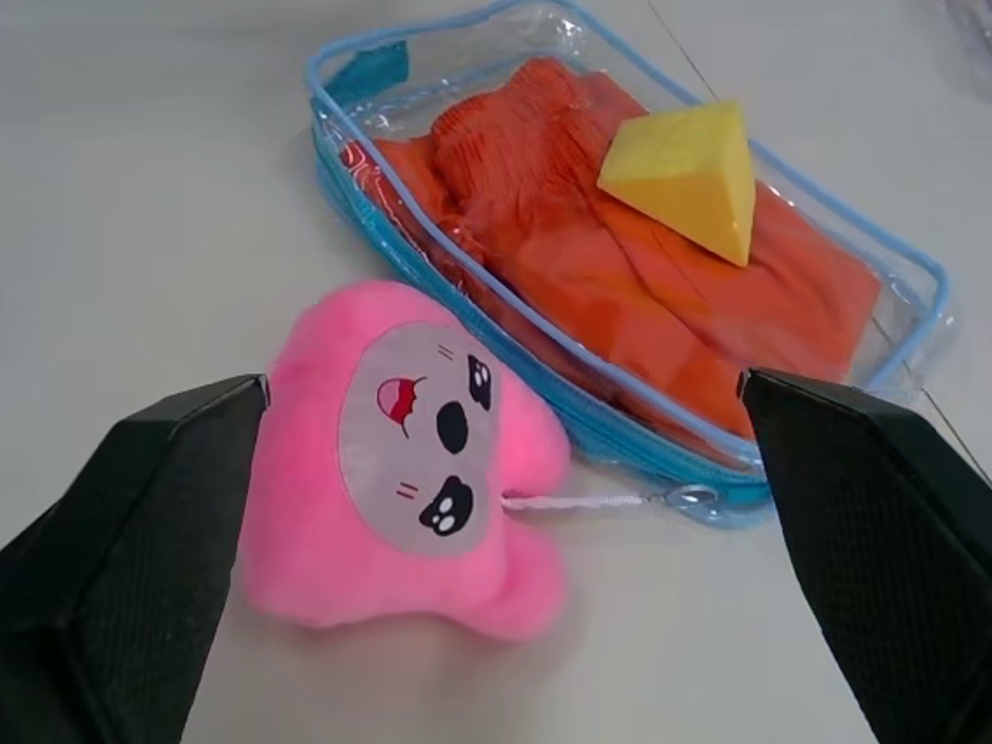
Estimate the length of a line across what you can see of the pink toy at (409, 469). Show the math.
Actual span ≈ 8.5 cm
Opposite edges: (399, 613), (422, 294)
Apparent span = √((422 − 399)² + (613 − 294)²) = 320 px
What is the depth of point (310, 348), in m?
0.175
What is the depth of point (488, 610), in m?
0.173
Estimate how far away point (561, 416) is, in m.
0.223
